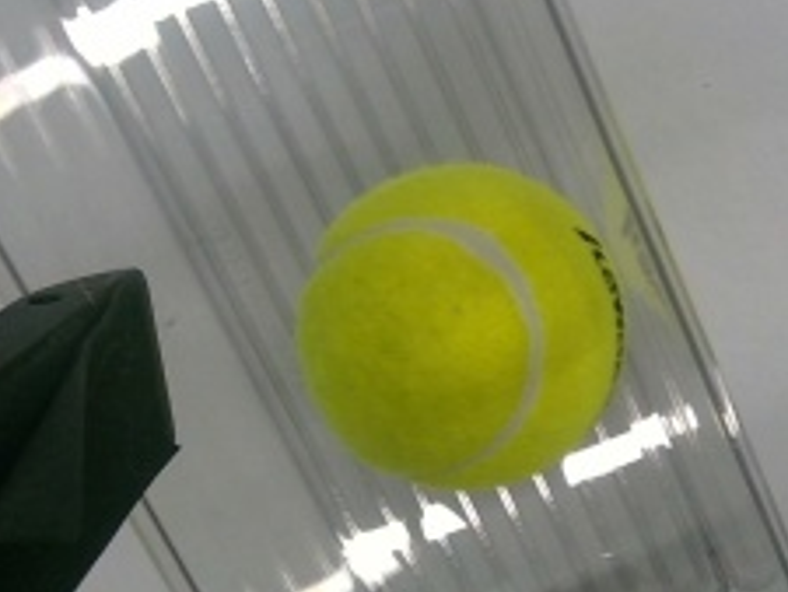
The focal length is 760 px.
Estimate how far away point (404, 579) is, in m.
0.21
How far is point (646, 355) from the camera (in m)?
0.20
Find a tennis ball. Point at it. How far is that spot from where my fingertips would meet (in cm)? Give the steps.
Where the fingertips would meet: at (541, 310), depth ≈ 10.8 cm
Tennis ball: at (460, 317), depth ≈ 13.1 cm
Ahead = object depth - fingertip depth = 13.1 - 10.8 = 2.3 cm
Right of the fingertips ≈ -1.3 cm
Down from the fingertips ≈ 0.0 cm
Distance = √(ahead² + right² + down²) = √(2.3² + (-1.3)² + 0.0²) = 2.6 cm
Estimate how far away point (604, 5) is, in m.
0.18
